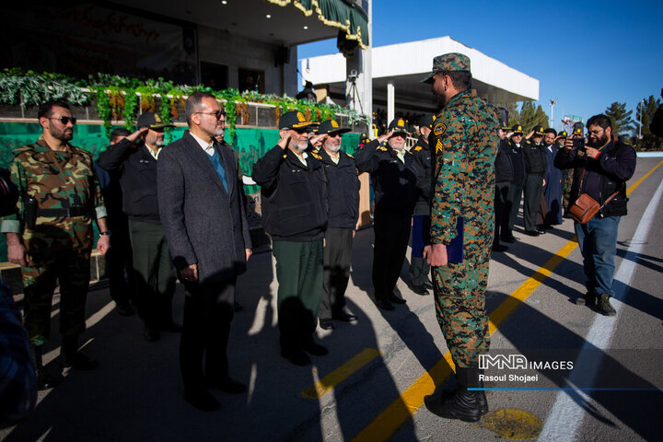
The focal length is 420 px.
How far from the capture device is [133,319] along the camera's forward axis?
15.0 ft

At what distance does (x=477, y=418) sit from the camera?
8.77 ft

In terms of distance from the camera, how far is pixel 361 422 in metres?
2.67

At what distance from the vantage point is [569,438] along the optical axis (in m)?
2.47

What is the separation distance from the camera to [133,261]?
4.43 meters

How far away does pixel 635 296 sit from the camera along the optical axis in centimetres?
501

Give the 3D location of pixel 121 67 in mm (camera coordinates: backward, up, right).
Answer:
(-11125, 4077, -5595)

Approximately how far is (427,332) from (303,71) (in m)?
25.3

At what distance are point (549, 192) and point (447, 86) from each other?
8280 millimetres

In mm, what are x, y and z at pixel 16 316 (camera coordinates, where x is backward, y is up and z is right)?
(-1062, -242, -801)

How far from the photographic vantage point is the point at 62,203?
332cm

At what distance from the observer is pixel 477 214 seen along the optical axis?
8.77 feet

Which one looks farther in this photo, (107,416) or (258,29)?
(258,29)

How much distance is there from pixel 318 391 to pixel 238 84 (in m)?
12.7

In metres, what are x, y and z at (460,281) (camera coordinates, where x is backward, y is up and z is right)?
(-2.70, -0.39, 0.83)

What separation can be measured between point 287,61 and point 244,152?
8531mm

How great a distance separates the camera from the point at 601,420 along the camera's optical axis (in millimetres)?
2633

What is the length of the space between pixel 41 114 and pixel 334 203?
104 inches

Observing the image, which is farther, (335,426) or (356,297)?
(356,297)

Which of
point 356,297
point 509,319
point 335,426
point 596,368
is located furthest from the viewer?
point 356,297

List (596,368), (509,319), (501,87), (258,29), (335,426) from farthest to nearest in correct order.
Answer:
(501,87)
(258,29)
(509,319)
(596,368)
(335,426)

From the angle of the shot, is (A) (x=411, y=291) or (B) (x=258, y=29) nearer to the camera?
(A) (x=411, y=291)

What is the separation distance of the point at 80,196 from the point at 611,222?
5244 mm
